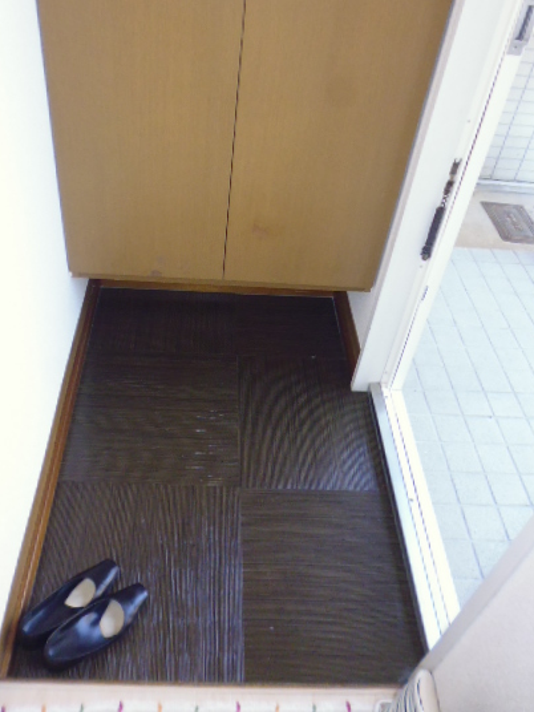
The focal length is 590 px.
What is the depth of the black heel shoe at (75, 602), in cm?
128.1
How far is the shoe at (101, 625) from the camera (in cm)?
120.8
